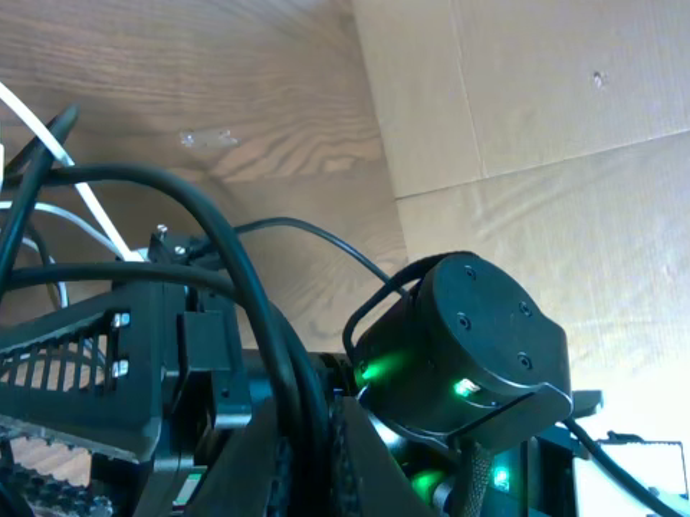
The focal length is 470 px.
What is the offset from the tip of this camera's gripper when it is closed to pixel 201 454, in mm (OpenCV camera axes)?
(-39, 30, 53)

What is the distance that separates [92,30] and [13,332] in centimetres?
30.7

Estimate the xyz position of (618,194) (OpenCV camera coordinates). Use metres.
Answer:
(0.430, -0.101, 0.761)

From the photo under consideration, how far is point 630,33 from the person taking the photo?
0.71m

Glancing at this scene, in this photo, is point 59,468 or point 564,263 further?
point 564,263

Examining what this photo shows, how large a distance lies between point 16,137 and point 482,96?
2.369 feet

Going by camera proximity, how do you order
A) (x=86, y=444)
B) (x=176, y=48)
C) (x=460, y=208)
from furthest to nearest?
(x=460, y=208), (x=176, y=48), (x=86, y=444)

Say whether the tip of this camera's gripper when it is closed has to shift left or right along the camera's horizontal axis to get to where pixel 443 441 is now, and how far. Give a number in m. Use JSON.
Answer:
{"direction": "right", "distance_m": 0.048}

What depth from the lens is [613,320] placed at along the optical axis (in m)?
0.80

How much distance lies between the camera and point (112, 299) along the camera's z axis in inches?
6.42

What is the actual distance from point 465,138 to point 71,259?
2.296ft

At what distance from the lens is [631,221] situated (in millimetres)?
762

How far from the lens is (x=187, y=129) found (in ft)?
1.43

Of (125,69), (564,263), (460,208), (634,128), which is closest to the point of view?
(125,69)

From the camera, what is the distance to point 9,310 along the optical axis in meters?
0.27

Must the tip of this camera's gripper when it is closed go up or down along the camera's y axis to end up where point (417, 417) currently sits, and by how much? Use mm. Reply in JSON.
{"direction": "down", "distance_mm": 29}

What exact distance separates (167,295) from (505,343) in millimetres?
121

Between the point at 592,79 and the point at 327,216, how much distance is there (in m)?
0.47

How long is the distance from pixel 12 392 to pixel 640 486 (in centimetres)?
25.1

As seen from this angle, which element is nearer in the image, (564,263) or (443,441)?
(443,441)

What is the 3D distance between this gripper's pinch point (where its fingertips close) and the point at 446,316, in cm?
7.6

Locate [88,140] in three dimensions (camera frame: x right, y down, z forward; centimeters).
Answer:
(-19.3, -8.9, 33.7)

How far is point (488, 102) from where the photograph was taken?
81.5cm

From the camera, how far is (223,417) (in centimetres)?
13.9

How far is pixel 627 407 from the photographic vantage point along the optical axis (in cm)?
81.7

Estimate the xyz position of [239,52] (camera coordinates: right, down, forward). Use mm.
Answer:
(-124, -240, 535)

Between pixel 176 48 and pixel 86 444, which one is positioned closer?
pixel 86 444
